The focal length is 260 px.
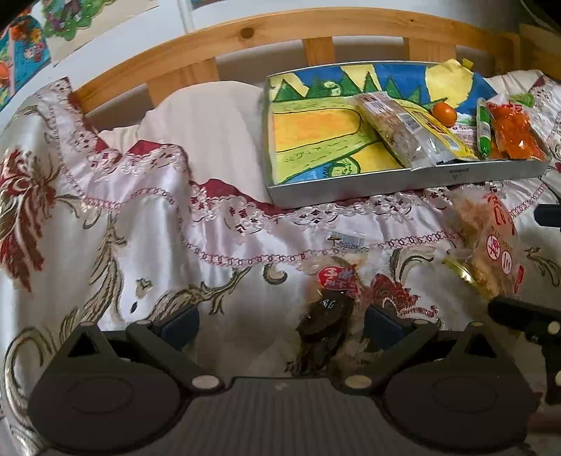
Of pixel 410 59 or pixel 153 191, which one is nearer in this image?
pixel 153 191

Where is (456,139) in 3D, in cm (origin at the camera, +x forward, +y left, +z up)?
(21.9, -18.9, 11.3)

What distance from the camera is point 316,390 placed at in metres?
0.058

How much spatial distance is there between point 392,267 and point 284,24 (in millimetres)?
376

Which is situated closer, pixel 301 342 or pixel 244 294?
pixel 301 342

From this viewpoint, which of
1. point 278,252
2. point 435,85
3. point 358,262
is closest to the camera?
point 358,262

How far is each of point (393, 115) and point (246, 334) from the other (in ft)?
0.789

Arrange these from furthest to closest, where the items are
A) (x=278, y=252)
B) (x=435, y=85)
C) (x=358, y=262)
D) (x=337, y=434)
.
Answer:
(x=435, y=85) → (x=278, y=252) → (x=358, y=262) → (x=337, y=434)

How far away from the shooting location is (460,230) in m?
0.181

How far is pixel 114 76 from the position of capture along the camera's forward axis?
0.296 meters

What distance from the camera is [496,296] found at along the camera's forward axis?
112 millimetres

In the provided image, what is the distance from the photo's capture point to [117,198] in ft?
0.714

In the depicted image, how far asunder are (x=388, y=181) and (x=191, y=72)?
336 mm

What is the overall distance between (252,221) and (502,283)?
0.699 ft

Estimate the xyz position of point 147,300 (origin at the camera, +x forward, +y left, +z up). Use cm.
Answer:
(14.0, 8.2, -3.5)

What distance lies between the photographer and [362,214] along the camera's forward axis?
21.8cm

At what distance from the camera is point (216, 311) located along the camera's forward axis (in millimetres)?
180

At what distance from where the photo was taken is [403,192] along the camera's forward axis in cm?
22.7

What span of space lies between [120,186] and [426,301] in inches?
11.18

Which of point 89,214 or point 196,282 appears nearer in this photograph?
point 196,282

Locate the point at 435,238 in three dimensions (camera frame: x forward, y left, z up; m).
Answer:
(0.181, -0.122, 0.004)

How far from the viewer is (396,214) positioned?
8.23 inches

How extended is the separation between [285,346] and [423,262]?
0.113m
